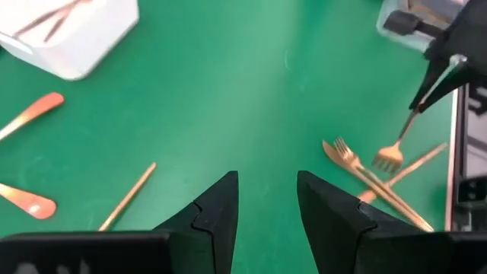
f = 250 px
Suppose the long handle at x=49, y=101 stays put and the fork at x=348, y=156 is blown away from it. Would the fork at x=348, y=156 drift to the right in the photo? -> Yes.
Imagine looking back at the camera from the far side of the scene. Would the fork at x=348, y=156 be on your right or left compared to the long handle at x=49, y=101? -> Left.
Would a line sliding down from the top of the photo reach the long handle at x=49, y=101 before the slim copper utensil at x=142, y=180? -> Yes.
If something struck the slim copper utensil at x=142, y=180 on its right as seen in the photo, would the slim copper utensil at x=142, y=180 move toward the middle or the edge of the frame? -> The edge.
